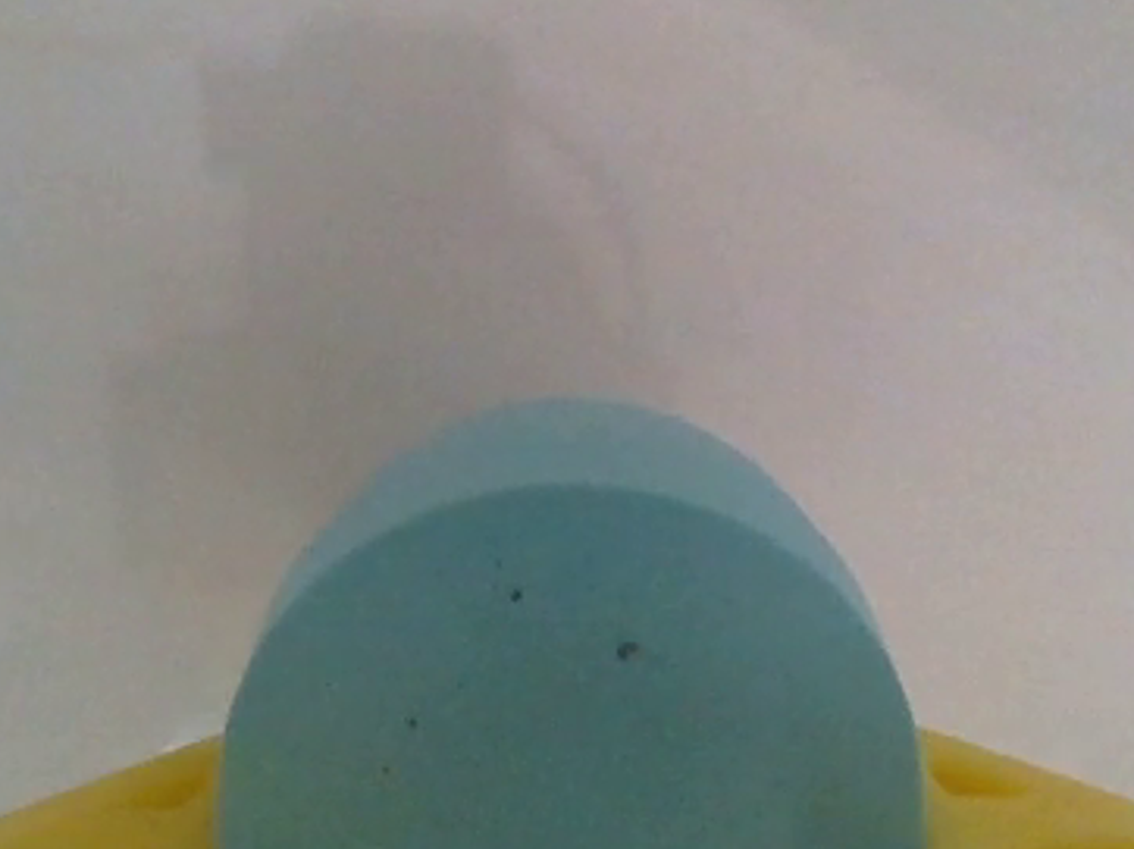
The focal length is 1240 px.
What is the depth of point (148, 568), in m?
0.123
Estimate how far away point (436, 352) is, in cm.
12.4
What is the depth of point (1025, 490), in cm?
13.7
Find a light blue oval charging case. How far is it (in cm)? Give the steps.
Pixel: (568, 812)
Edge pixels: (227, 747), (916, 747)
Apparent size = 916 - 227 = 689 px
Real size ~ 3.8 cm
Distance = focal length * real size / apparent size = 1240 * 3.8 / 689 = 6.8 cm
